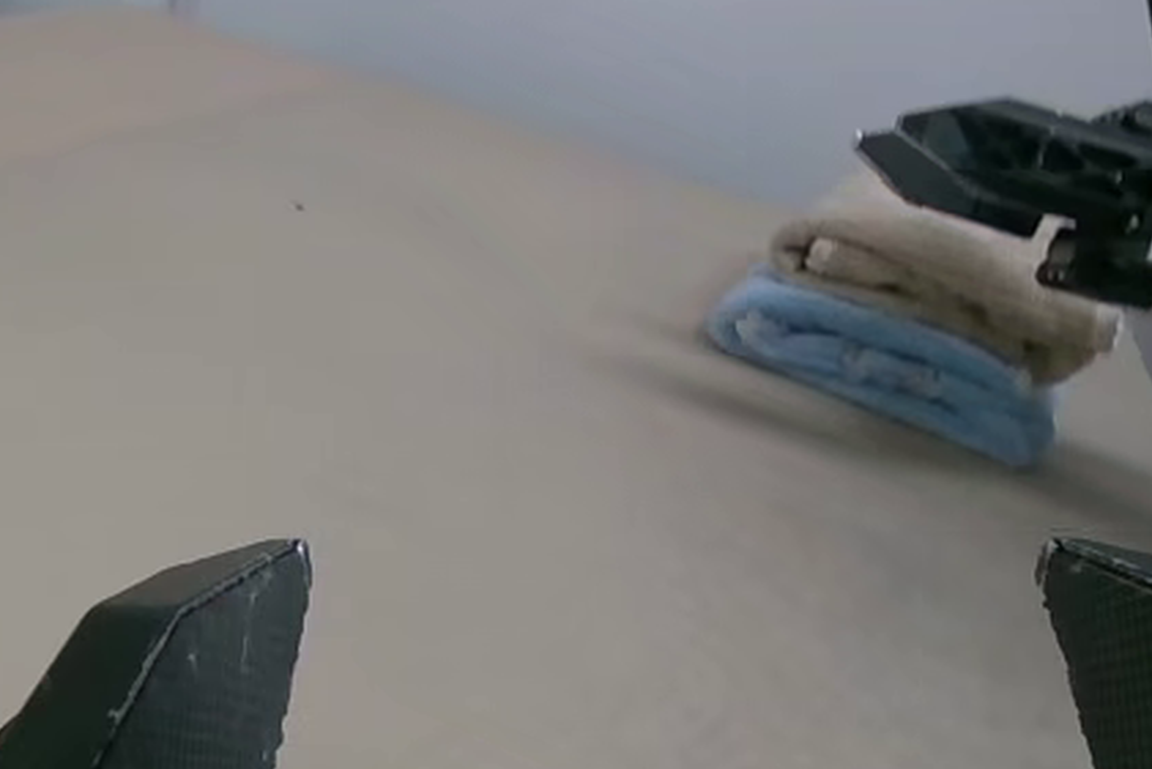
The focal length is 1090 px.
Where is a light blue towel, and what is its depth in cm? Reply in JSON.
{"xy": [866, 357], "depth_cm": 45.8}
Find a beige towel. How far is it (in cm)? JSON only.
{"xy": [909, 261], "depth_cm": 44.8}
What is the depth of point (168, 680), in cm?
7.2
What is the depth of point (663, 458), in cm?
38.0
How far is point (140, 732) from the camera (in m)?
0.07
